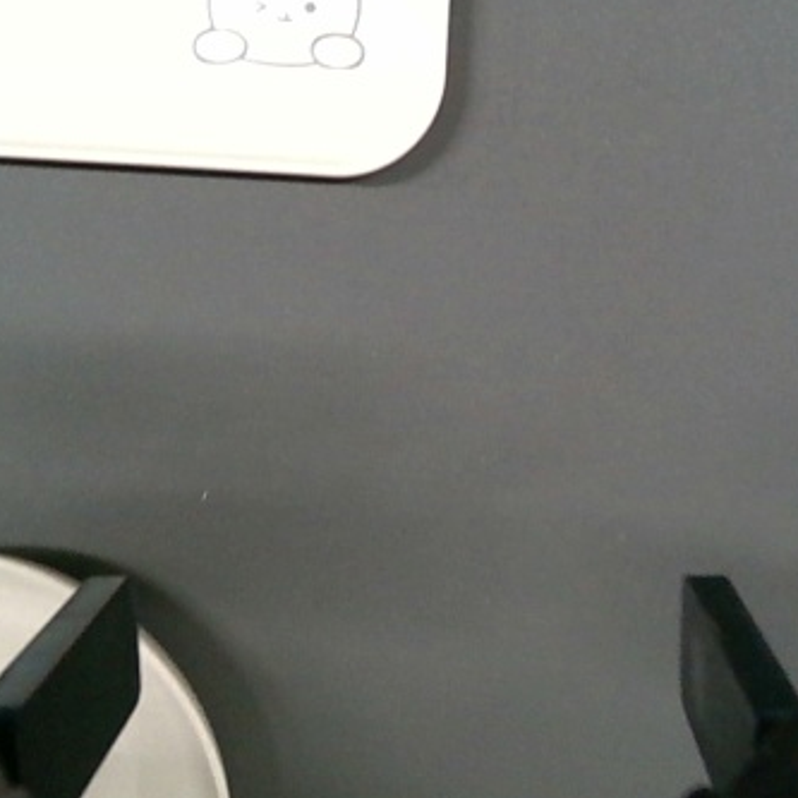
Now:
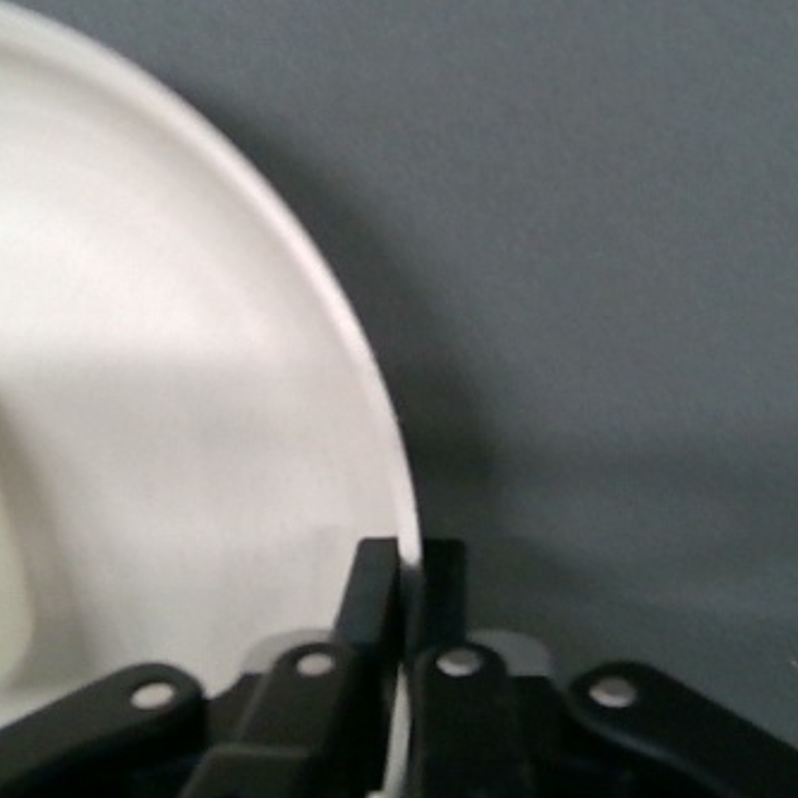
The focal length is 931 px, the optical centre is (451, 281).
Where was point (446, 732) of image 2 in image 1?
on the gripper
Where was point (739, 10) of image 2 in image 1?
[339, 555]
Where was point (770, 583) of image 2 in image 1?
out of view
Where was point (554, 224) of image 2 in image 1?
[256, 647]
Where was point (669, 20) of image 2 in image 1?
[307, 557]
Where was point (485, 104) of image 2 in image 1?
[221, 589]
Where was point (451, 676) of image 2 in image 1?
on the gripper
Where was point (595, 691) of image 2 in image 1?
on the gripper
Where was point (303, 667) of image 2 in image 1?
on the gripper
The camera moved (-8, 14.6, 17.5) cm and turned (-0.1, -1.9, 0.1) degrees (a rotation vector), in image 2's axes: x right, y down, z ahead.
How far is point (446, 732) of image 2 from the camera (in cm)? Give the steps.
In image 1: it moves with the camera, so can't triangulate
Estimated depth ≈ 10.0 cm
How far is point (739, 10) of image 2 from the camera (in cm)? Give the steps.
In image 1: (339, 555)
Lens distortion: small
With the camera's turn undone = (339, 555) rotated by (0.1, 1.9, -0.1) degrees = (371, 552)
Shift in y = 552 - 10 = 542 px
Pixels from centre = 552 - 281 = 271 px
Depth = (focal length · move down - pixels from centre · move ahead) / shift = (931 · 14.6 - 271 · 17.5) / 542 = (13592.6 - 4742.5) / 542 = 8850.1 / 542 = 16.3 cm
